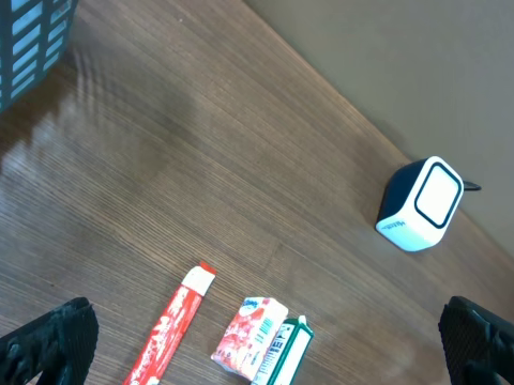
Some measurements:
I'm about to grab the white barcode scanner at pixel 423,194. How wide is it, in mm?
The white barcode scanner at pixel 423,194: about 101 millimetres.
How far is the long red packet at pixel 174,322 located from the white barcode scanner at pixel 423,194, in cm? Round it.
Roughly 37 centimetres.
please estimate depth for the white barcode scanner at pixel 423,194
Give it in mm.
Around 491 millimetres.
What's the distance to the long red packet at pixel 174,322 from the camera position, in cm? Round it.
The depth is 33 centimetres.
